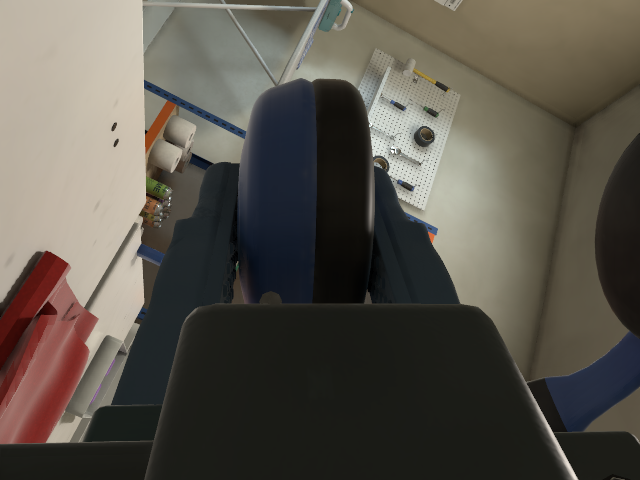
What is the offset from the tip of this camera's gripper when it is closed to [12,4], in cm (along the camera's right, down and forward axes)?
(-14.0, -9.5, 7.7)

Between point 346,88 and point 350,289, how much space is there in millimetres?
50

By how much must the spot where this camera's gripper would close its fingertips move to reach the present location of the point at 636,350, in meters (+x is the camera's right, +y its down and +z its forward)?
(0.134, 0.061, 0.037)

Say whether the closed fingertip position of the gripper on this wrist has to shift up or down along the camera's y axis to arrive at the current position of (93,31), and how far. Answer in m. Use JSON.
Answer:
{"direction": "up", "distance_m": 0.121}

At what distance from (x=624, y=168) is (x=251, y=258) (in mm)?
138

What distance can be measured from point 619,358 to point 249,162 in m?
0.183

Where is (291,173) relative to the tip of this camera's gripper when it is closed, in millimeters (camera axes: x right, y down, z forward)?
(1, 2, -54)

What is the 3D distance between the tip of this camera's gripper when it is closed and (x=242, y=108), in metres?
2.729

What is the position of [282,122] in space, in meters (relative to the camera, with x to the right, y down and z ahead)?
(-0.009, -0.027, 0.119)

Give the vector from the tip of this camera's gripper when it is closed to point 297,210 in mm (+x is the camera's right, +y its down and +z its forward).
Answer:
(2, 11, -55)

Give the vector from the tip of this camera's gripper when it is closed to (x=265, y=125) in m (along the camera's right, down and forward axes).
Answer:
(-0.005, -0.010, -0.048)

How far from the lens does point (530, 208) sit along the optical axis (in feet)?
10.387

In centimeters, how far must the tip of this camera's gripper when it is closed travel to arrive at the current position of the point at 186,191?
246.0

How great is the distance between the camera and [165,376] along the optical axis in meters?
0.083

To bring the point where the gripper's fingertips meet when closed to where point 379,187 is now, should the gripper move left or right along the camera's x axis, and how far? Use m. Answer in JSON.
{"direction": "right", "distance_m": 0.025}

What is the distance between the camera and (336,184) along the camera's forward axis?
0.113m

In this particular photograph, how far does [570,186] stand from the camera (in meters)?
3.250

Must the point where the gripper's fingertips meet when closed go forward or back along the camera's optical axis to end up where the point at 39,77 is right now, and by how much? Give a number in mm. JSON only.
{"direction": "forward", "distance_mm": 132}

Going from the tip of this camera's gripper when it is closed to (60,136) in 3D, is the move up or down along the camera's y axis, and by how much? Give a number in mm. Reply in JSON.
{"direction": "up", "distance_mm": 57}

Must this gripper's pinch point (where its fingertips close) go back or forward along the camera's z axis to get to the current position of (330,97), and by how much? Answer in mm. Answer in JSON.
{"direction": "back", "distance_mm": 45}
